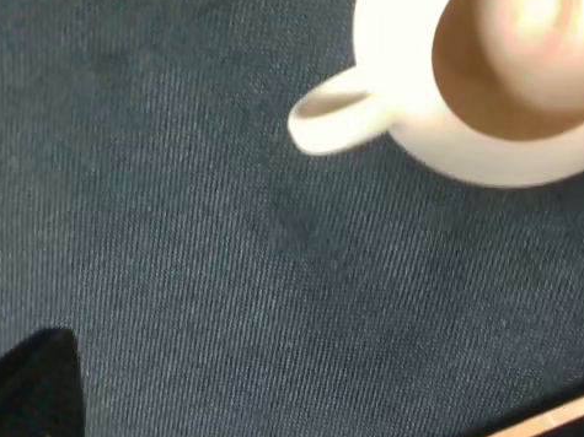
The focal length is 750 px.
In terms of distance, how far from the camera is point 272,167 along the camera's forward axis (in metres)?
0.25

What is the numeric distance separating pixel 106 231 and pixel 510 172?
142 millimetres

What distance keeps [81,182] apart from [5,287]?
0.178 feet

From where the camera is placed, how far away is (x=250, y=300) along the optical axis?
0.893ft

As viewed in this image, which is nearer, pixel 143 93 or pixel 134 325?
pixel 143 93

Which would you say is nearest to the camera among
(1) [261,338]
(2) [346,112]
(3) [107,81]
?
(2) [346,112]

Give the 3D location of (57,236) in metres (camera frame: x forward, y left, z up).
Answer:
(0.269, 0.083, -0.006)

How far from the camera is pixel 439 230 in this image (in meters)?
0.25

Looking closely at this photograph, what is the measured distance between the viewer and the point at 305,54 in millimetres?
234

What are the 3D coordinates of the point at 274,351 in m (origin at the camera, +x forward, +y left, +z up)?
(0.281, 0.006, -0.049)

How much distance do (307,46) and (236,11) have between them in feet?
0.08

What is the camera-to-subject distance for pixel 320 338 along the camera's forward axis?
0.28 meters

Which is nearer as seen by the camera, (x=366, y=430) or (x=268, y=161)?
(x=268, y=161)

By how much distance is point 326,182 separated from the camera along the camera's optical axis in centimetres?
25.0

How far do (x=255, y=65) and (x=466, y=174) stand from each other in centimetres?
7.7

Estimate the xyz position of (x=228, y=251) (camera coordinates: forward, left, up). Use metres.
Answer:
(0.265, 0.023, -0.011)

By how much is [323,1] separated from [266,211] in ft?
0.24

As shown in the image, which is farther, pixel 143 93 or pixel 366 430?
pixel 366 430

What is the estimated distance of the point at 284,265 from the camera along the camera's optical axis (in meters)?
0.27

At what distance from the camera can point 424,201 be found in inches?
9.83

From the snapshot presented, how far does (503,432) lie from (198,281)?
0.416ft

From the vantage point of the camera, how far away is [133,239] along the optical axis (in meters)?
0.27

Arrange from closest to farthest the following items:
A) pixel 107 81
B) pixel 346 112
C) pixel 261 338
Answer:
pixel 346 112, pixel 107 81, pixel 261 338
